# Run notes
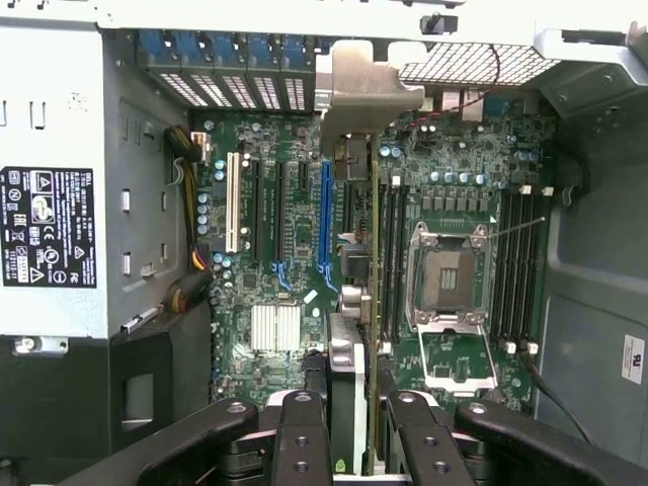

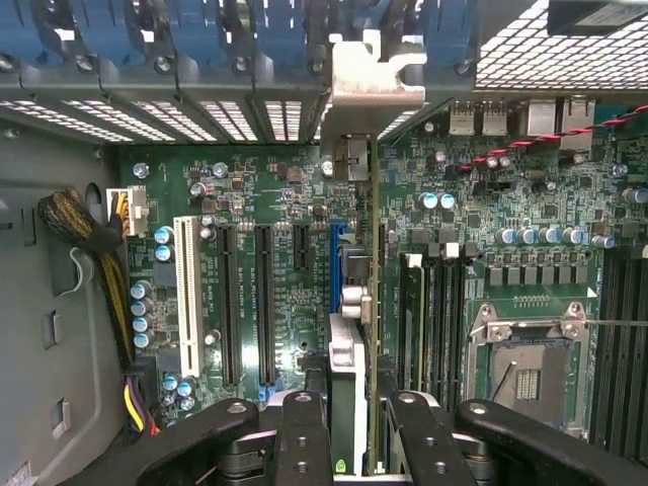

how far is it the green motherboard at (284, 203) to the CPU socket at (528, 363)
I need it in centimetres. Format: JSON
{"answer_cm": 17.3}

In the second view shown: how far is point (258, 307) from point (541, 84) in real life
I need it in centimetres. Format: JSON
{"answer_cm": 17.7}

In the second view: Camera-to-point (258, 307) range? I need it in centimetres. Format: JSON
{"answer_cm": 22.3}

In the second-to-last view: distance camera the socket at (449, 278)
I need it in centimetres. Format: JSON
{"answer_cm": 36.6}

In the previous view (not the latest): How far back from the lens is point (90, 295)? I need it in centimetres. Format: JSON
{"answer_cm": 21.6}

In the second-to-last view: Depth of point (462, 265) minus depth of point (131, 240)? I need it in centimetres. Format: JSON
{"answer_cm": 12.0}

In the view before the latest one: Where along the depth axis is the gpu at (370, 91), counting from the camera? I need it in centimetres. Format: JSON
{"answer_cm": 10.6}

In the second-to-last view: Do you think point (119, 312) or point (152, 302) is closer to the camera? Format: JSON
{"answer": "point (119, 312)"}

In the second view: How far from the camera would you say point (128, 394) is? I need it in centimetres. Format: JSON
{"answer_cm": 19.6}

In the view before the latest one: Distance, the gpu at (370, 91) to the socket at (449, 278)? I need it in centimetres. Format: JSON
{"answer_cm": 28.8}

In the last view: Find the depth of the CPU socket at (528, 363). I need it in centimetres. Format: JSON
{"answer_cm": 23.7}

